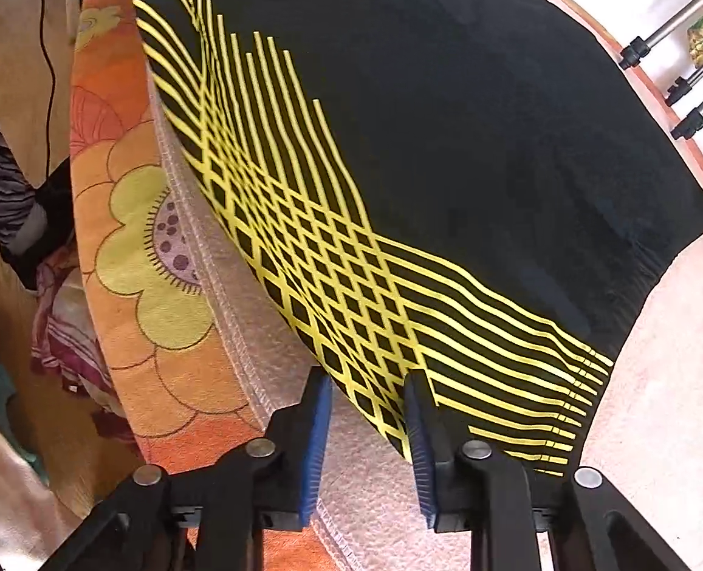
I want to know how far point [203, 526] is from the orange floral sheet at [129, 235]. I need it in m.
approximately 0.121m

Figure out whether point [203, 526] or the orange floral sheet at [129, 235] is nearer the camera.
point [203, 526]

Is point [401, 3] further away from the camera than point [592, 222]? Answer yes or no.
yes

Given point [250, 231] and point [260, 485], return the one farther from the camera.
point [250, 231]

